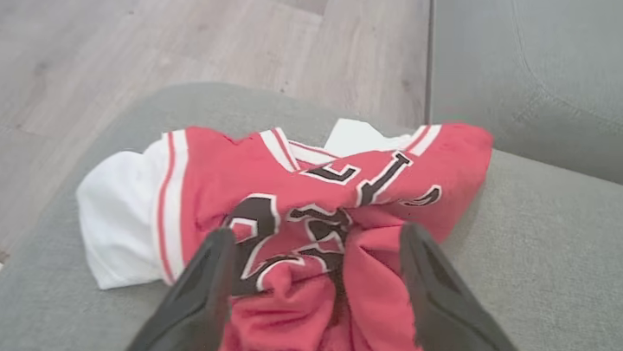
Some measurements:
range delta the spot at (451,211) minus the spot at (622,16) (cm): -37.2
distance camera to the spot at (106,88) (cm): 83.7
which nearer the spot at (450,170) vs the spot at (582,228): spot at (450,170)
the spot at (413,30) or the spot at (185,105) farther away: spot at (413,30)
